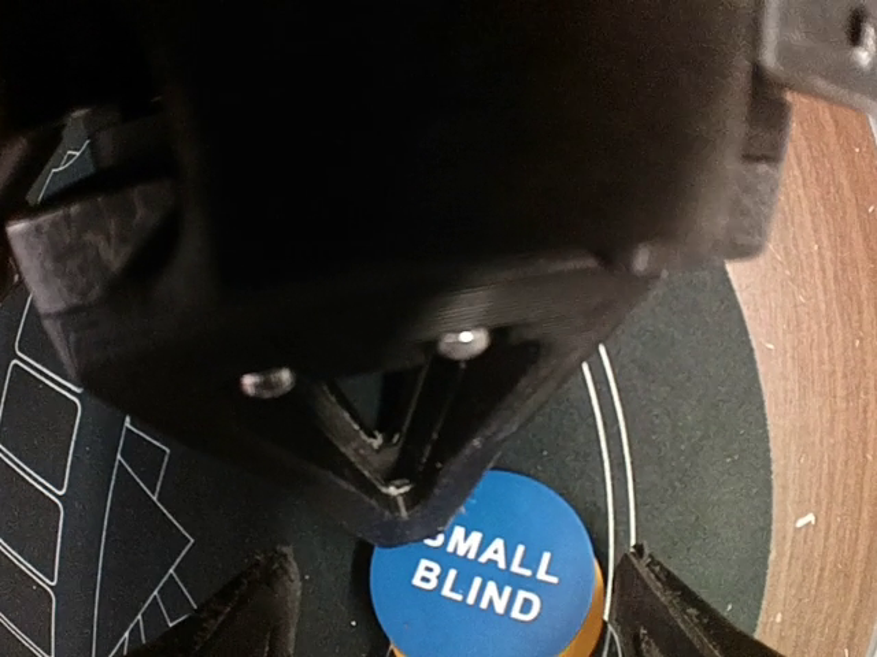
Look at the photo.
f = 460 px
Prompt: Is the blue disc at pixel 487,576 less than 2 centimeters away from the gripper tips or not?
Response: Yes

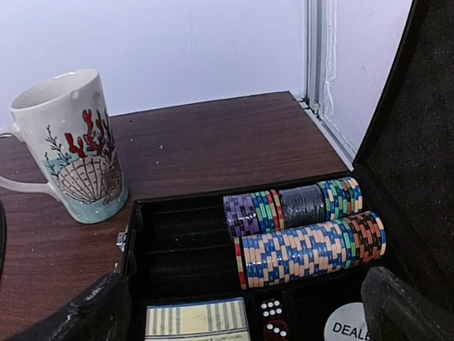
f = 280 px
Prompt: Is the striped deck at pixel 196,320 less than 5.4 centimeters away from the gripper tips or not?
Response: No

